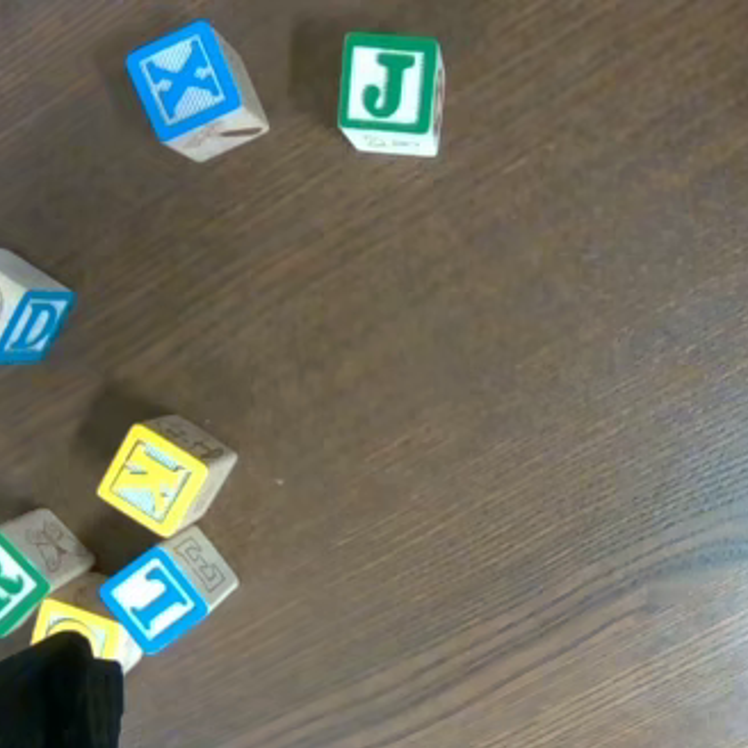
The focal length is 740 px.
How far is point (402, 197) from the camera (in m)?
0.270
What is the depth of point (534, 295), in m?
0.272
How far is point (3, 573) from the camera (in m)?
0.262
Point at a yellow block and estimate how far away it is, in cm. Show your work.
Pixel: (153, 480)
Endpoints: (114, 458), (189, 501)
Size in pixels = √((189 - 114)² + (501 - 458)²) = 86 px
Physical size ≈ 3.0 cm
Distance from the camera = focal length × physical size / size in pixels = 740 × 3.0 / 86 = 25.8 cm
